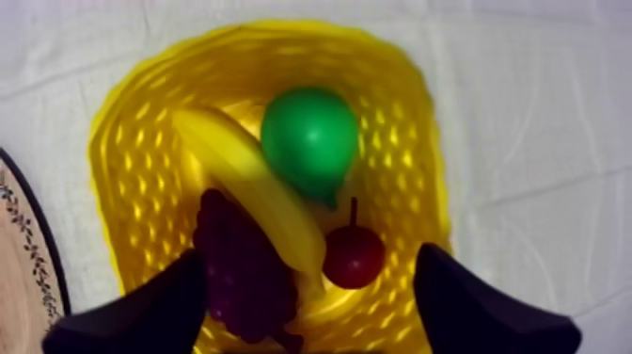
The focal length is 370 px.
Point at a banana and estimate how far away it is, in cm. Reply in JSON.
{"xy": [248, 188], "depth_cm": 23.3}
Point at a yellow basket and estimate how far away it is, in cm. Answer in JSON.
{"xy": [415, 169], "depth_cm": 21.3}
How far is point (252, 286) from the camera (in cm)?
23.1
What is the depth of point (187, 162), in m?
0.258
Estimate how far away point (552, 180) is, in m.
0.306
